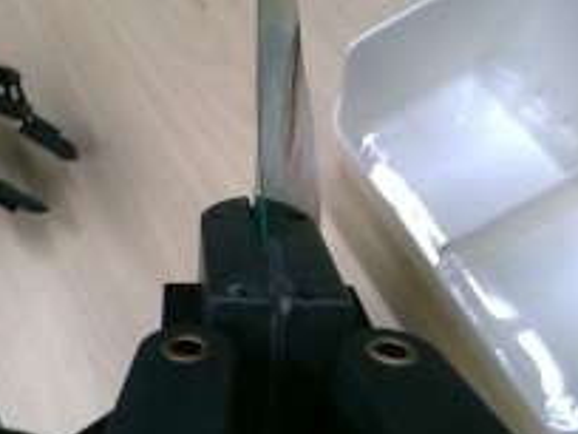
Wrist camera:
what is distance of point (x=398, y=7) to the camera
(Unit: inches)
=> That's 18.0 inches.
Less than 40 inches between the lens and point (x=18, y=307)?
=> Yes
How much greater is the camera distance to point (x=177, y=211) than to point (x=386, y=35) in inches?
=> Roughly 2.5 inches farther from the camera.
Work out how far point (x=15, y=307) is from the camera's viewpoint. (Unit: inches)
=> The depth is 15.4 inches.
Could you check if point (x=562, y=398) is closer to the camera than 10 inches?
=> No
